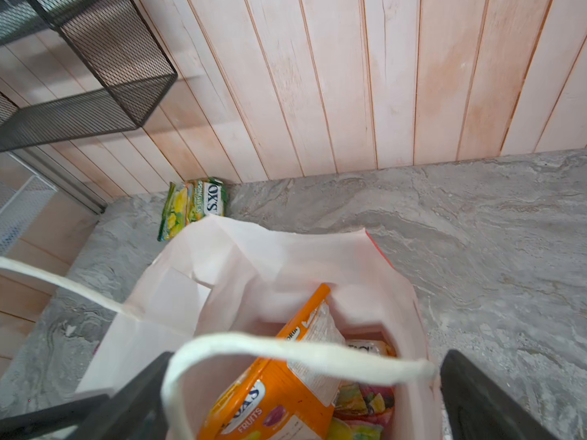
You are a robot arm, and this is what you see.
Question: What's nearer the camera in this picture, pixel x=514, y=13 or pixel x=222, y=129? Reply in plain English.
Answer: That's pixel x=514, y=13.

Question: Is the distance from the camera to pixel x=455, y=239 smaller than the distance from the camera to pixel x=177, y=137? Yes or no?
Answer: yes

Question: I'm checking: pixel x=483, y=222 further than 20 cm from the camera? Yes or no?
Answer: yes

Question: Give the depth of pixel x=308, y=130 relative to the camera. Reply in plain English.
Answer: It's roughly 47.3 cm from the lens.

Question: the depth at pixel x=385, y=160? Reply in plain English.
Answer: 49.3 cm.

Question: need distance pixel x=177, y=137 to pixel x=483, y=222
Reply in plain English.
Answer: About 55.2 cm apart.

